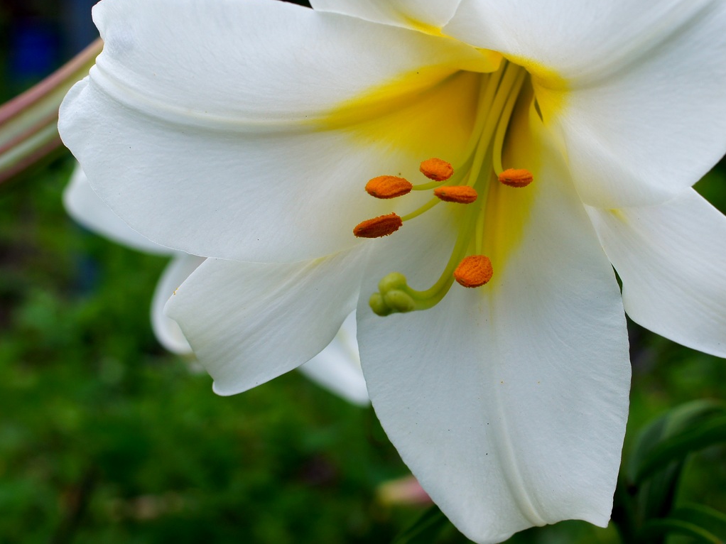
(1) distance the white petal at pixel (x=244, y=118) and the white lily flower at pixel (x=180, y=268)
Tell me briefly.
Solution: About 11.0 cm, straight-line.
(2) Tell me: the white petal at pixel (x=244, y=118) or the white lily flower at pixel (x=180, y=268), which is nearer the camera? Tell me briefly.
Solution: Should be the white petal.
